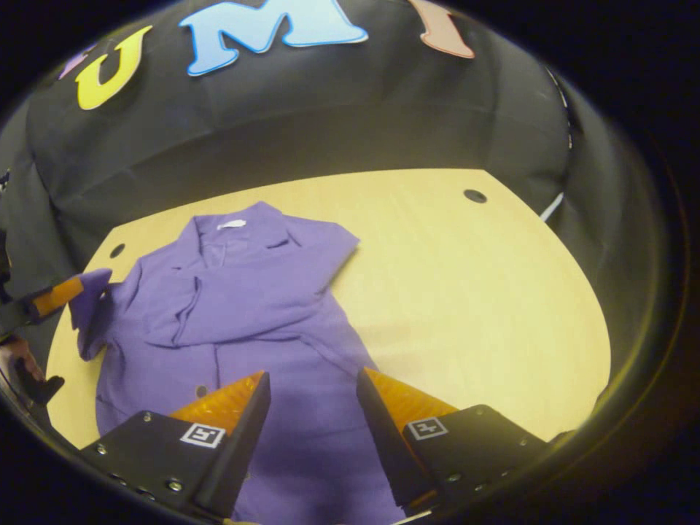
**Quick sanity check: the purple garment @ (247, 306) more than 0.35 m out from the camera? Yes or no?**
no

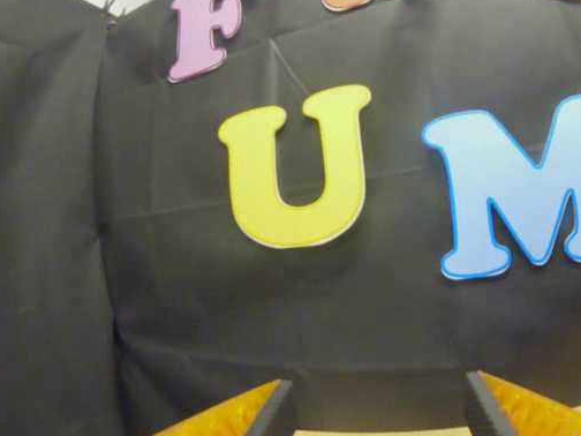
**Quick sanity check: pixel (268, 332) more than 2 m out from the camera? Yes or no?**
no

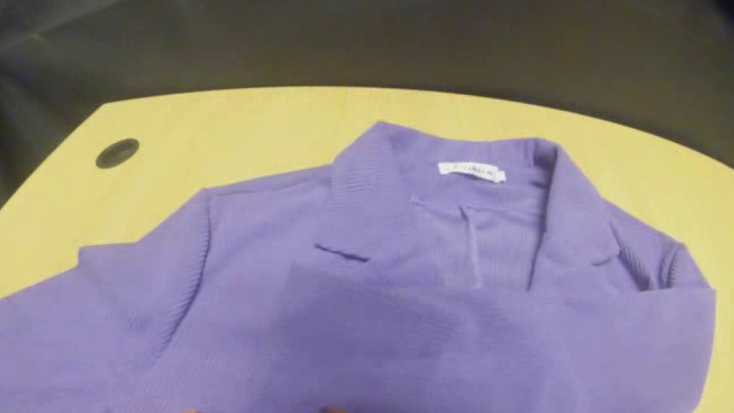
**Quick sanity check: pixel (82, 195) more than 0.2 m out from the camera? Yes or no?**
yes

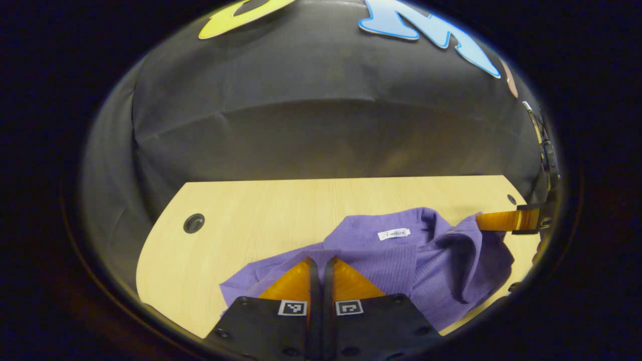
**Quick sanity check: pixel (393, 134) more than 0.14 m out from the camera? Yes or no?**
yes

